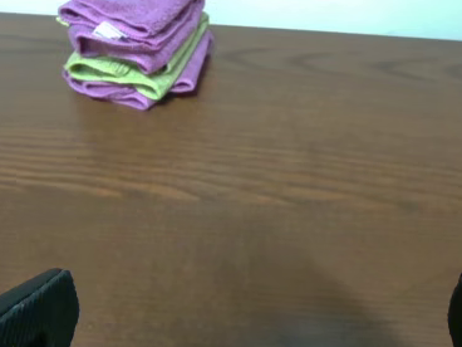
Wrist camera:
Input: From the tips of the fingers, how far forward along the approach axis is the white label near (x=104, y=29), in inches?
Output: 11.6in.
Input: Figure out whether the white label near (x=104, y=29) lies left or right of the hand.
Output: Left.
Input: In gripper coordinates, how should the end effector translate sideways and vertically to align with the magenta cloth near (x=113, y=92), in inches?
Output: Left: 5.8in, down: 2.3in.
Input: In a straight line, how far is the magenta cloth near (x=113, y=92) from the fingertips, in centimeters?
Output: 35.5cm.
